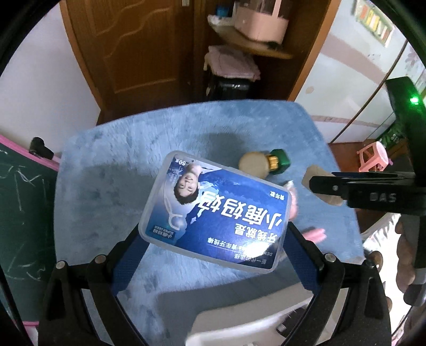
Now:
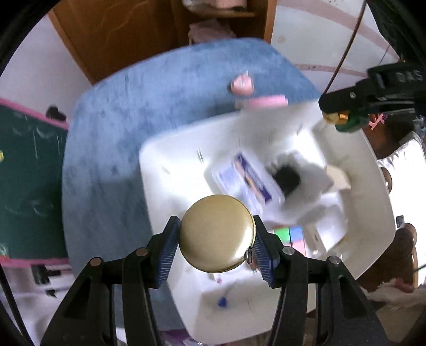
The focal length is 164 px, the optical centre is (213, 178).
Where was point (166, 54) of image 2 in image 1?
[186, 109]
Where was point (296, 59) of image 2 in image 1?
[316, 111]
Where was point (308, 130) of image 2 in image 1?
hidden
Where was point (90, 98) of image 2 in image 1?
[81, 153]
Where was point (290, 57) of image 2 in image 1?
[311, 108]
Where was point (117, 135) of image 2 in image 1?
hidden
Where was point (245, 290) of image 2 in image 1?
out of view
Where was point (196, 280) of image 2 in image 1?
out of view
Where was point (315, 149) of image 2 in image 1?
hidden
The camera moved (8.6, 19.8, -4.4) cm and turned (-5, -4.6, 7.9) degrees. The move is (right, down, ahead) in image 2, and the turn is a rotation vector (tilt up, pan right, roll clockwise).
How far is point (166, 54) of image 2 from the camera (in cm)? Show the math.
Match in image 1: (186, 109)
Lens distortion: too large to triangulate
Depth ≈ 37.4 cm
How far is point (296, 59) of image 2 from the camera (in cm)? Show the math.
Match in image 1: (316, 111)
Lens distortion: too large to triangulate
Depth ≈ 72.4 cm
